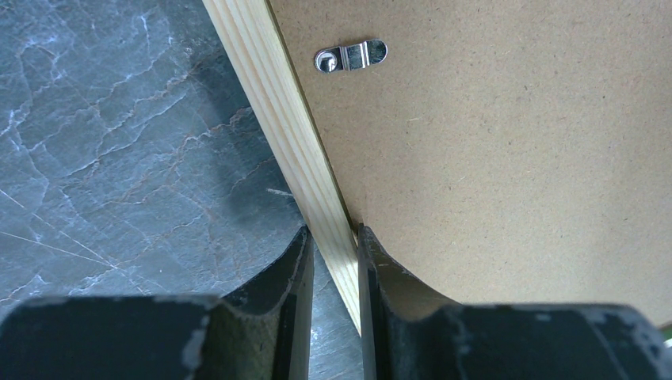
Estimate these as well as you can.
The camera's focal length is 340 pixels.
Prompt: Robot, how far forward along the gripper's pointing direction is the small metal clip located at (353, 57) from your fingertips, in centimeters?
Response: 3.1 cm

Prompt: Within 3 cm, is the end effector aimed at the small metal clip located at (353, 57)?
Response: no

